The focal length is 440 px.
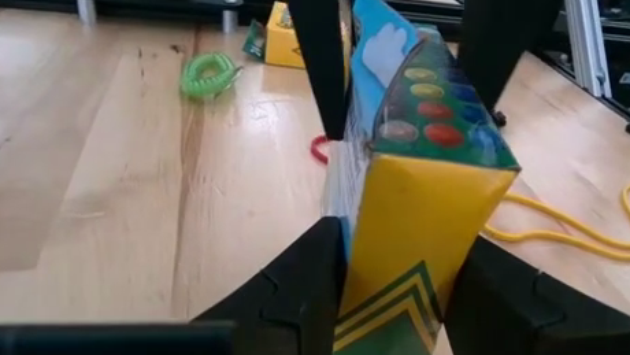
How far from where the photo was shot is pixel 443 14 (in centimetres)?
45.6

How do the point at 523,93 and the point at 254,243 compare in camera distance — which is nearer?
the point at 254,243

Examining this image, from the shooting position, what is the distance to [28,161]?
210 mm

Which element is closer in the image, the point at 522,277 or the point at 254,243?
the point at 522,277

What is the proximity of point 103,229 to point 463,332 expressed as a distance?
0.488 ft

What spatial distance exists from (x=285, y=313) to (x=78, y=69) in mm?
280

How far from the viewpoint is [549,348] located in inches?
2.11

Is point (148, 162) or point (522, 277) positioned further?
point (148, 162)

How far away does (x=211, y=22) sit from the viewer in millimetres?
378

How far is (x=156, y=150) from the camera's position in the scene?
229mm

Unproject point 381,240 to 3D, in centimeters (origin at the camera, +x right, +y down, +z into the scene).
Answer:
(1.2, 1.1, 7.9)

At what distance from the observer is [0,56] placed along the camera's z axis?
0.287 meters

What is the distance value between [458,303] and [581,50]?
39.5 cm

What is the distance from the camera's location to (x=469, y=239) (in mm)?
77

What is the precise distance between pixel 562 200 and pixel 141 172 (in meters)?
0.219

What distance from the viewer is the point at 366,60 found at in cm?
10.4

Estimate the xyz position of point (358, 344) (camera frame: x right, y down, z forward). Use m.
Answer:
(0.009, 0.035, 0.092)

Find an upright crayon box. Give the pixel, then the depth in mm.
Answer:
[419, 192], 73 mm
